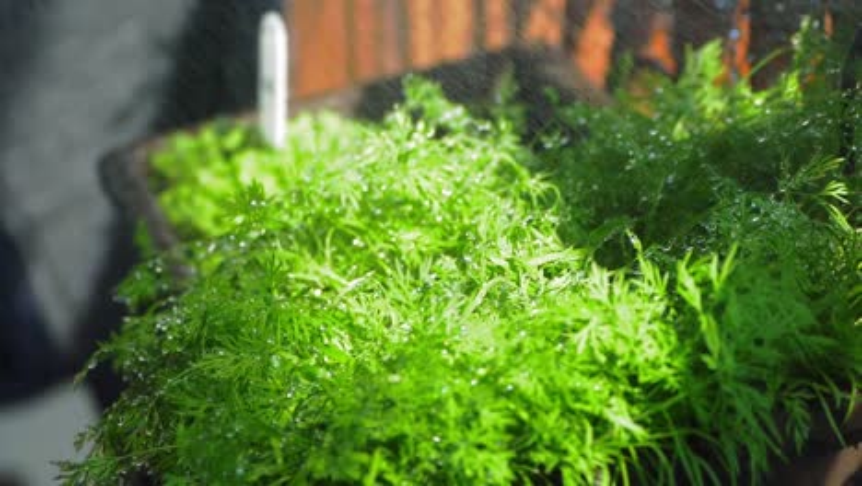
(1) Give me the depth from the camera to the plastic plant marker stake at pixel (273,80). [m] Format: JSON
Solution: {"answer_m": 1.100}
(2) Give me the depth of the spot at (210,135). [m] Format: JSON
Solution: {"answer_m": 1.164}
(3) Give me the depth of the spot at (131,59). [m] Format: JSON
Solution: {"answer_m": 1.289}
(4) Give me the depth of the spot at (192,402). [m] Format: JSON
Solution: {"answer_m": 0.715}
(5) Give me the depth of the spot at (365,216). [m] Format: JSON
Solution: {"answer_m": 0.820}
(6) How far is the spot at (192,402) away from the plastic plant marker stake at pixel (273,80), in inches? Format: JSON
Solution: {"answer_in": 16.5}
